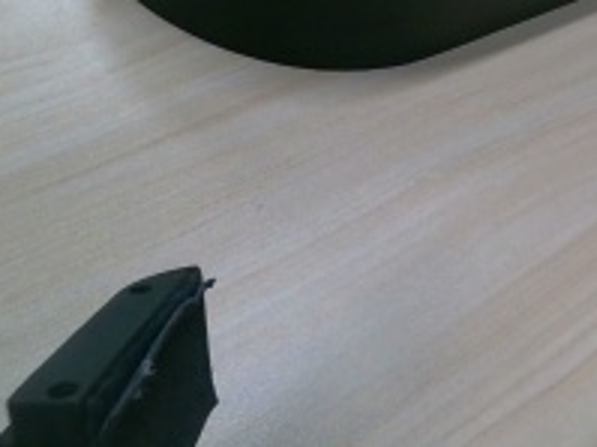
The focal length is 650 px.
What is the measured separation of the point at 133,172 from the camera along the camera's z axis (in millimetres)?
171

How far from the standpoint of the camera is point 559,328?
6.46 inches

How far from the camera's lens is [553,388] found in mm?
154

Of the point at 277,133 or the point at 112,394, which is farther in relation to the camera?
the point at 277,133

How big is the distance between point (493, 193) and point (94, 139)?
0.11 meters

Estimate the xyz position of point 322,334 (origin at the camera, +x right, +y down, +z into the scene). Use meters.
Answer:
(0.006, 0.026, 0.154)

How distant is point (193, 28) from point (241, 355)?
0.331 ft

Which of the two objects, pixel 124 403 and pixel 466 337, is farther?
pixel 466 337

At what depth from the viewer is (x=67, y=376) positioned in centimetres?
7.1

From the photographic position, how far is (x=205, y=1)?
18.9 centimetres

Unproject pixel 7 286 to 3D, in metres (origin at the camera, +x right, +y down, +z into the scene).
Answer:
(-0.063, 0.014, 0.150)

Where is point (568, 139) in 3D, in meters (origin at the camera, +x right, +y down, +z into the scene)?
(0.087, -0.027, 0.203)

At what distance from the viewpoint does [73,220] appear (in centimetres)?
16.1

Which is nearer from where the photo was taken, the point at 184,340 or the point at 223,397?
the point at 184,340

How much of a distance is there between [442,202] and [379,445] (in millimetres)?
72

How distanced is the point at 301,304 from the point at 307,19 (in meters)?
0.08

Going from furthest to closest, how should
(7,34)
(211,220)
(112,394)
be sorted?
(7,34) > (211,220) > (112,394)

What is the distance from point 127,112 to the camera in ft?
0.59

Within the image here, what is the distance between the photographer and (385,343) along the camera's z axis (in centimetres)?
15.5

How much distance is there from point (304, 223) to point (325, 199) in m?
0.01

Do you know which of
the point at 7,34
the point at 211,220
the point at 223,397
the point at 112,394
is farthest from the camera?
the point at 7,34

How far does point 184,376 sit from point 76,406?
0.084 ft

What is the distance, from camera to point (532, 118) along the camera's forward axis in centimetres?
20.5
